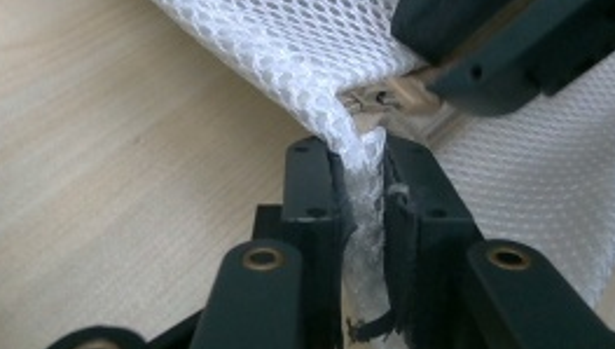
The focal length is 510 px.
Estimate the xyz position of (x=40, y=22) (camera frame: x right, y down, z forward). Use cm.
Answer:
(-9.2, -5.3, 17.1)

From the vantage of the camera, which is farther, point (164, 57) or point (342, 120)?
point (164, 57)

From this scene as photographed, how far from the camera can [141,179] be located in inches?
6.03

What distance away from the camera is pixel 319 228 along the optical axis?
72 mm

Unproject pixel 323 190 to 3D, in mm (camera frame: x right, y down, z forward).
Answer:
(3, 2, 78)

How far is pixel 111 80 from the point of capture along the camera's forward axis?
0.166m

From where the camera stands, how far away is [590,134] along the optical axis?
168 mm

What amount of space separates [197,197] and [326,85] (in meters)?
0.077

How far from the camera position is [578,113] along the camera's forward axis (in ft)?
0.558

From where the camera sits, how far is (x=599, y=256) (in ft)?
0.493

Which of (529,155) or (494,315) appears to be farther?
(529,155)

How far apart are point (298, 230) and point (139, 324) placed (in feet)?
0.271

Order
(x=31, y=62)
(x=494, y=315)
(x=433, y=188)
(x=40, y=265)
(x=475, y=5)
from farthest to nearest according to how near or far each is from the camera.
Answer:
(x=31, y=62) → (x=40, y=265) → (x=475, y=5) → (x=433, y=188) → (x=494, y=315)

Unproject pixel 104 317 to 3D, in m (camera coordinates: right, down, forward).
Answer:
(-0.053, 0.037, 0.135)

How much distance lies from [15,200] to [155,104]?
1.95 inches

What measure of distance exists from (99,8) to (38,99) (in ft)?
0.139

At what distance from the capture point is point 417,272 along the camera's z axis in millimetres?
72

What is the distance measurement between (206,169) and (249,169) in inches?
0.51

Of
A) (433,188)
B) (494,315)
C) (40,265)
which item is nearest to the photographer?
(494,315)

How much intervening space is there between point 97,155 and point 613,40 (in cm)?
13.8

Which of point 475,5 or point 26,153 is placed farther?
point 26,153

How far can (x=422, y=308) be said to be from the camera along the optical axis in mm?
73

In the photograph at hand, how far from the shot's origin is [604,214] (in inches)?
6.14
